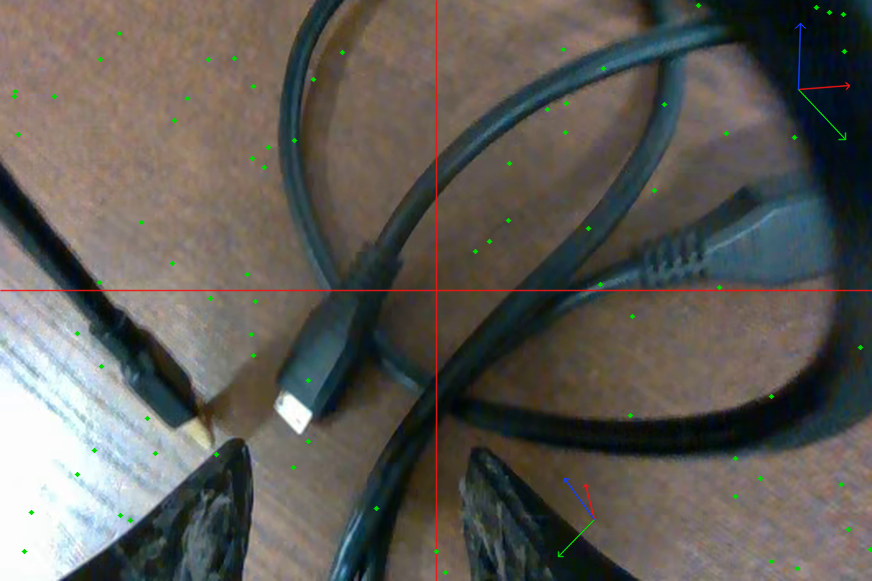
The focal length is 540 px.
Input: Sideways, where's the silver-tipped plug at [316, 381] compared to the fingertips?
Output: Left: 1.0cm
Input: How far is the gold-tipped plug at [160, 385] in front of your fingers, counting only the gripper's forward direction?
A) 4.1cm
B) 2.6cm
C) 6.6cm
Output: B
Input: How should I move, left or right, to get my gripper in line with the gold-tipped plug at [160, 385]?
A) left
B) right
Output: A
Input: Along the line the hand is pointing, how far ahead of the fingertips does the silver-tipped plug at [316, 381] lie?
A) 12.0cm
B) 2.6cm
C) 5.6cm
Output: B
